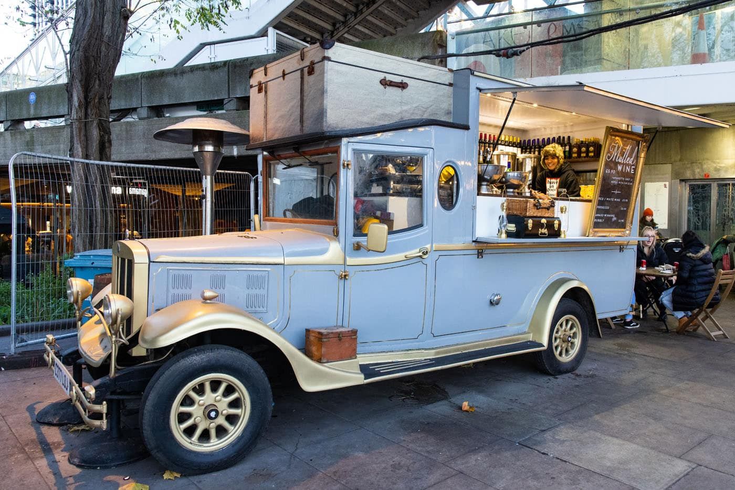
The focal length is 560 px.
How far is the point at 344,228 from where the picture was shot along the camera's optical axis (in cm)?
452

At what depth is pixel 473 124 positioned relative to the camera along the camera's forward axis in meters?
5.25

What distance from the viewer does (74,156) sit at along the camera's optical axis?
27.6 ft

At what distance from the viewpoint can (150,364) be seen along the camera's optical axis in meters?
3.74

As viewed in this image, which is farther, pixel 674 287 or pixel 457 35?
pixel 457 35

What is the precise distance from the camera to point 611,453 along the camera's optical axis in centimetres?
407

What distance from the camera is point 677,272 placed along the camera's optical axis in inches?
316

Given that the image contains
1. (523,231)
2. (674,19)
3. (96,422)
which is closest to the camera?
(96,422)

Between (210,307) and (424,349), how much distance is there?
6.74 ft

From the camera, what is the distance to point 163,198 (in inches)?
310

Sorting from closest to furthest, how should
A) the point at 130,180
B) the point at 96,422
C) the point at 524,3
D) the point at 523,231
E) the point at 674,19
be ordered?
the point at 96,422 → the point at 523,231 → the point at 130,180 → the point at 674,19 → the point at 524,3

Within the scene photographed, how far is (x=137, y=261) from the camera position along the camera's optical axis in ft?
12.7

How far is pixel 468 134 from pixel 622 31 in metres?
7.76

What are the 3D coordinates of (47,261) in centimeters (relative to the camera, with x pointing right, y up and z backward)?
(-422, -21, -739)

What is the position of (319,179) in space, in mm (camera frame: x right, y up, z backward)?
(-419, 575, -4887)

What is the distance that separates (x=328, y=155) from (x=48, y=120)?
51.4 feet

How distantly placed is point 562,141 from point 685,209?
289 inches

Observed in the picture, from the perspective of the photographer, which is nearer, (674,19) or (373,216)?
(373,216)

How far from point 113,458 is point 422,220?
117 inches

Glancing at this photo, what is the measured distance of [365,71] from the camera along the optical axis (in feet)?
15.6

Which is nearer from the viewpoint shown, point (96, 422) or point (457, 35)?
point (96, 422)

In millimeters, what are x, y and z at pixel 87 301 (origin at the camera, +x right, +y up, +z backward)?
(-3433, -692, -6867)

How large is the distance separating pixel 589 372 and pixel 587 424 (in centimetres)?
171
